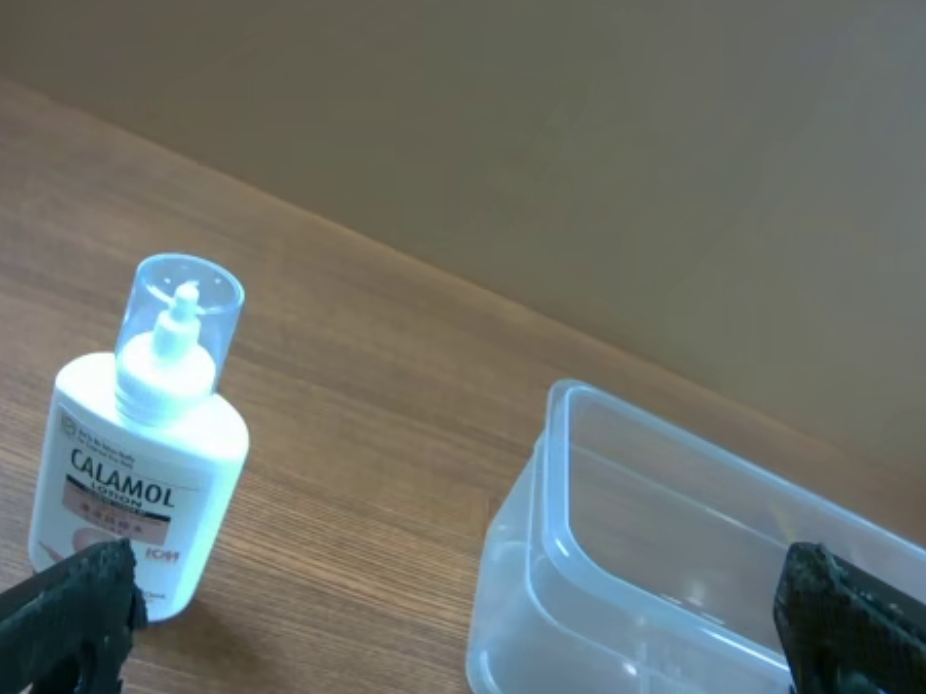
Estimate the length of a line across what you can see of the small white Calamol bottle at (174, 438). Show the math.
True size ≈ 5.8 cm
Endpoints: (54, 395), (244, 463)
Size in the image = sqrt((244 - 54)^2 + (463 - 395)^2) = 202 px
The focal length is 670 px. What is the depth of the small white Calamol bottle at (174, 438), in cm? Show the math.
Depth = focal length * true size / size in the image = 670 * 5.8 / 202 = 19.2 cm
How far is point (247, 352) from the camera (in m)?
0.399
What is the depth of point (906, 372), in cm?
66.5
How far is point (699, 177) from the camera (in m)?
0.573
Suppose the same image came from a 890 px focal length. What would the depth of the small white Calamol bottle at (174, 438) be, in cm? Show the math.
Depth = focal length * true size / size in the image = 890 * 5.8 / 202 = 25.6 cm
